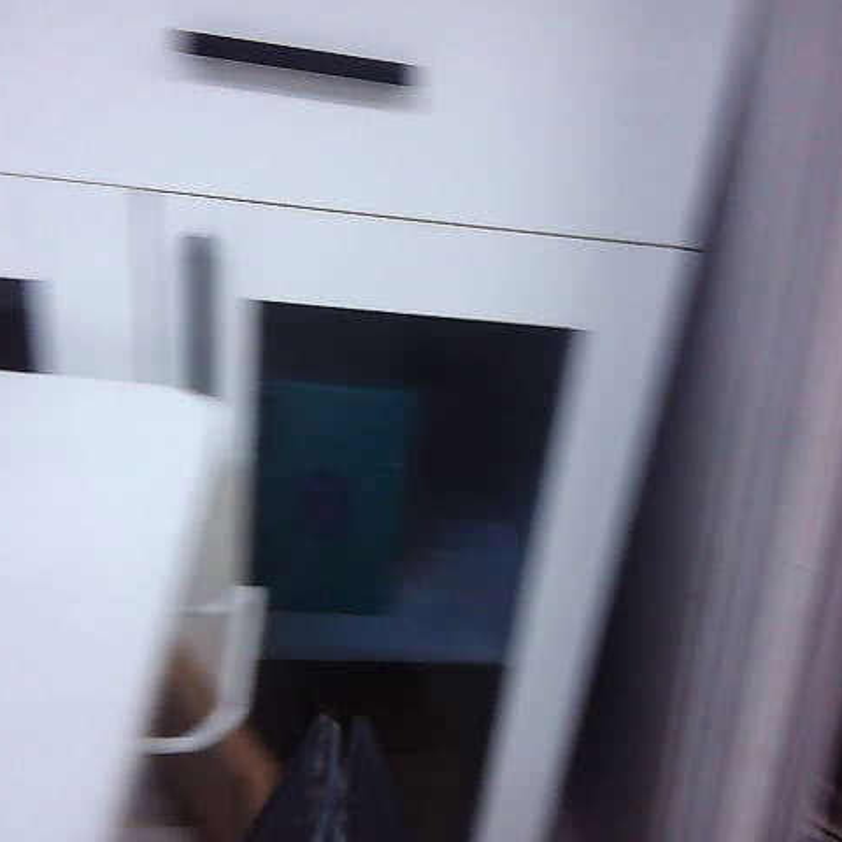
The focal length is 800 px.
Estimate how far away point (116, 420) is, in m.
0.480
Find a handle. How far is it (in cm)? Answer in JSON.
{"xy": [206, 44], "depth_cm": 49.9}
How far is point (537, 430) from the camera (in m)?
0.670
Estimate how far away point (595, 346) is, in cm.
63.0
